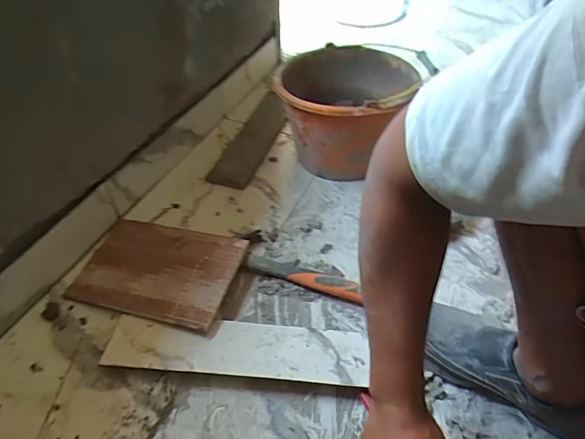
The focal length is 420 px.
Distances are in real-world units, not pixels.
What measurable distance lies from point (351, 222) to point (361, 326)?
232 millimetres

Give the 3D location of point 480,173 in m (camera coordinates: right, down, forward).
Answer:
(0.122, -0.030, 0.279)

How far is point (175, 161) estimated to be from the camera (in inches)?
37.28

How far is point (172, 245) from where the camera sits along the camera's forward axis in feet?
2.499

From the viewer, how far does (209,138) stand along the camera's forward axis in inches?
40.56

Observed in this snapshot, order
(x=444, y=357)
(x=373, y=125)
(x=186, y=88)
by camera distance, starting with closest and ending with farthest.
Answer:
(x=444, y=357)
(x=373, y=125)
(x=186, y=88)

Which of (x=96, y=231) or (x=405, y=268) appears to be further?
(x=96, y=231)

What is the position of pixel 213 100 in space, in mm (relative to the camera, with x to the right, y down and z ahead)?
(-200, -301, 1067)

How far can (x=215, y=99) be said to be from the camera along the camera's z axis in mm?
1070

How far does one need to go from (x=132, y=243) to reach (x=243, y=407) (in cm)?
37.9

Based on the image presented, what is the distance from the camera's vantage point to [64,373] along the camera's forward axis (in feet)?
2.009

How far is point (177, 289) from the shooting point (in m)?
0.686

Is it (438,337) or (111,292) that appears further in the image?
(111,292)

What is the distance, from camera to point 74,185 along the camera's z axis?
765 mm

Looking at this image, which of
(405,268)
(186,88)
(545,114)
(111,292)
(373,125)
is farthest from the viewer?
(186,88)

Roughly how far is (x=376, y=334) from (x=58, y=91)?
607 mm

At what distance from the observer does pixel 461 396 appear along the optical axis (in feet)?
1.967

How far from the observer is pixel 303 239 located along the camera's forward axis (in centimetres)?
80.5

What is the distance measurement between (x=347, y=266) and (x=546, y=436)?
14.37 inches

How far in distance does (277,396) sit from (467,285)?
1.247 ft

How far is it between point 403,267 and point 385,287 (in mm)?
25

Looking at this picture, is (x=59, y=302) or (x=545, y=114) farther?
(x=59, y=302)

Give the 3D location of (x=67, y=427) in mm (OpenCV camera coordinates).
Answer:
(-304, 281, 562)
